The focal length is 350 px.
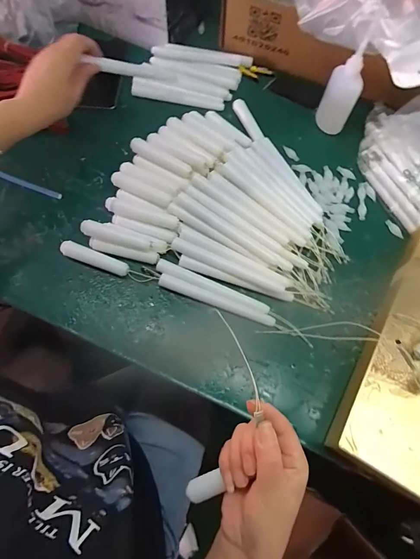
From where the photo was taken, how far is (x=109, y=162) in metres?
0.53

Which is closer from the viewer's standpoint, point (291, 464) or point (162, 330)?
point (291, 464)

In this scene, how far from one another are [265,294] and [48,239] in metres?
0.30

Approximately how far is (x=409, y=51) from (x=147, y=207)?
1.289 ft

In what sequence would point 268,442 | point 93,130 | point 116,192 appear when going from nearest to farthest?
point 268,442
point 116,192
point 93,130

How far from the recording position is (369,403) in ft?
1.31

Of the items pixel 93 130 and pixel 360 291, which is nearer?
pixel 360 291

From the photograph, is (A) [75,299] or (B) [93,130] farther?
(B) [93,130]

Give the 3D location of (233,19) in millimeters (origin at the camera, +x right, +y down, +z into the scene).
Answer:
(40, -431, 571)

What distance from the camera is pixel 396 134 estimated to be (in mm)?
499

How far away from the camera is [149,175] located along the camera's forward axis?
482 millimetres

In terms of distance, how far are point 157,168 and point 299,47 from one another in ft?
1.10

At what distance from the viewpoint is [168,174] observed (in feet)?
1.57

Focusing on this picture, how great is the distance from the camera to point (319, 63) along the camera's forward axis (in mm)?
585

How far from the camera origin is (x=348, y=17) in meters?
0.46

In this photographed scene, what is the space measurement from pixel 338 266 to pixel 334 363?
132mm

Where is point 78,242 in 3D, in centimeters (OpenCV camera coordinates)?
(-17.3, -4.9, 45.6)

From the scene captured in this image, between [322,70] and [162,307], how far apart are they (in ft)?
1.62

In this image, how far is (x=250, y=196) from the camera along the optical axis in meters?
0.48

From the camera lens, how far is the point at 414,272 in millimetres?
464

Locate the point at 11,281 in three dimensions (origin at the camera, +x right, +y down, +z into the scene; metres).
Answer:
(-0.253, 0.002, 0.440)

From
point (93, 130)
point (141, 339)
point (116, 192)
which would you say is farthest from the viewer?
point (93, 130)

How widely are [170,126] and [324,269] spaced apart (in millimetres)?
297
